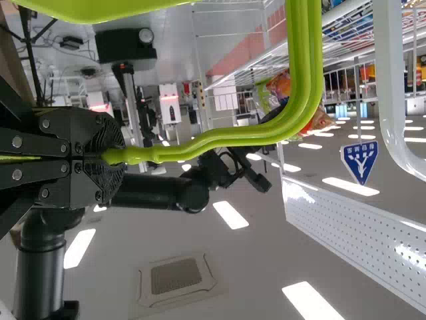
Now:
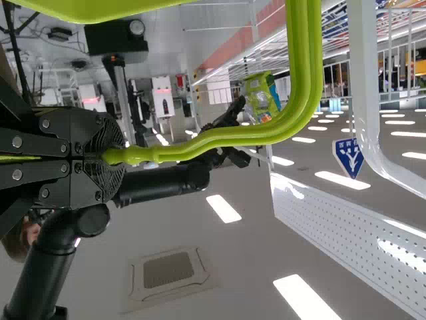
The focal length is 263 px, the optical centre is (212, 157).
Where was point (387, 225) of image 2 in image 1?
[404, 227]
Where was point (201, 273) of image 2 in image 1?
[209, 279]
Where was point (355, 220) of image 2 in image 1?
[371, 222]
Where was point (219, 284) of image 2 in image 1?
[227, 291]
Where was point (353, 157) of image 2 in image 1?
[361, 162]
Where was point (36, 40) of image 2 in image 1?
[49, 49]
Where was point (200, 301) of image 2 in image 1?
[208, 307]
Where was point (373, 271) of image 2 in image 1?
[390, 273]
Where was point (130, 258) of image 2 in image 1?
[138, 264]
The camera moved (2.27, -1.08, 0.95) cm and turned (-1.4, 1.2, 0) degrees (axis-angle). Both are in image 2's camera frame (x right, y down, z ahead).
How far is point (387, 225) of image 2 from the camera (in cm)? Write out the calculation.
Match in image 1: (404, 227)
Lens distortion: small
Without the rotation = (404, 227) rotated by (1.4, -1.2, 0) degrees = (395, 219)
Parallax in x = 395 - 387 = 8 px, too small to triangulate
Depth by eye ≈ 52.5 cm
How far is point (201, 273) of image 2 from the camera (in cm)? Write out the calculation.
Match in image 1: (209, 279)
Lens distortion: small
Without the rotation = (209, 279) rotated by (1.4, -1.2, 0) degrees = (204, 271)
Parallax in x = 204 - 201 = 3 px, too small to triangulate
Depth by eye ≈ 283.4 cm
